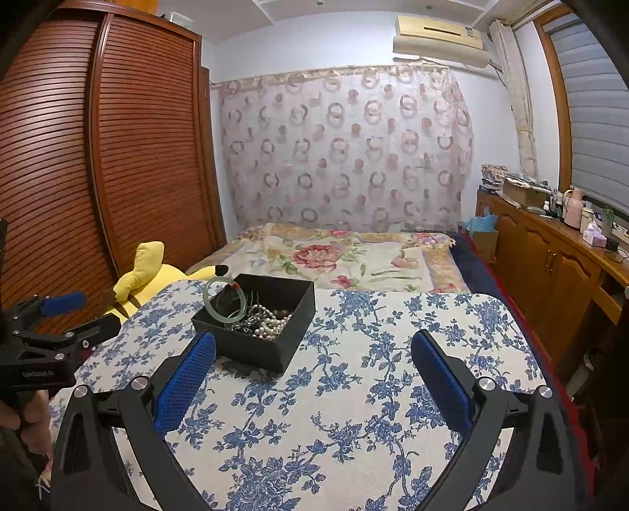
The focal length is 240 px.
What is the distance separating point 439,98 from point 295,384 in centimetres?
229.4

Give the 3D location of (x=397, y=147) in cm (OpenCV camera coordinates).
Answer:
(71.9, -101.1, 181.1)

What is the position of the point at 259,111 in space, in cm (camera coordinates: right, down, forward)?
(-50.0, -142.3, 188.4)

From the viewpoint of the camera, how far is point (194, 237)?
124.0 centimetres

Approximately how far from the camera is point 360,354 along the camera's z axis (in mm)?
287

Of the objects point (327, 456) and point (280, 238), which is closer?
point (327, 456)

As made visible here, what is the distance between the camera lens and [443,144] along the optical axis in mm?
1670

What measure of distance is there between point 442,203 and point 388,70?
1291 mm

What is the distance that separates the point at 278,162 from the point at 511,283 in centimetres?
216.2

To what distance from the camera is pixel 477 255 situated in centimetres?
109.1

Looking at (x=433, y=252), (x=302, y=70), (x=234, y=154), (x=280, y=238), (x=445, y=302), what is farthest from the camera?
(x=234, y=154)

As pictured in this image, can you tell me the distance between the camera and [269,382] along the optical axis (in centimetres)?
25.7

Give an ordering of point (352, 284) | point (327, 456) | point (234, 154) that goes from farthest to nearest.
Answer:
point (234, 154), point (352, 284), point (327, 456)

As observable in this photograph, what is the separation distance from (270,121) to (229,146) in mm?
481

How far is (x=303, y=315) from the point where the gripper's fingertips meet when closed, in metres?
0.190

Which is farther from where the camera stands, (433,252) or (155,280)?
(433,252)

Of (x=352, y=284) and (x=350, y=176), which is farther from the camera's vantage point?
(x=350, y=176)

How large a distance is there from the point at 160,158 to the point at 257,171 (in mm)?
1310

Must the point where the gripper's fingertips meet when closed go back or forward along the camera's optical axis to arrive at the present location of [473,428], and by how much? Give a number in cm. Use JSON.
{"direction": "back", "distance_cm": 8.6}

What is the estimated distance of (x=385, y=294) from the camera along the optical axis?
39.3 cm

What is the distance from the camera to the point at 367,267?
111.3 centimetres

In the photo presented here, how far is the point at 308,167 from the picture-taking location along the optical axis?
2.047 metres

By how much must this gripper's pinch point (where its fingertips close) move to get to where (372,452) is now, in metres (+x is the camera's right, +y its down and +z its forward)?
(0.053, 0.136, 0.040)

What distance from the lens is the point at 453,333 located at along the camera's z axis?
293mm

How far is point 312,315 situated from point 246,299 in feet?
0.360

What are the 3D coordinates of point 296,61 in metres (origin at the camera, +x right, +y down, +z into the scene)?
(-0.151, -1.852, 1.624)

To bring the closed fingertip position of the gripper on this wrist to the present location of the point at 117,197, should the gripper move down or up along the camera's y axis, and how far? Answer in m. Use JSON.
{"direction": "up", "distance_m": 0.303}
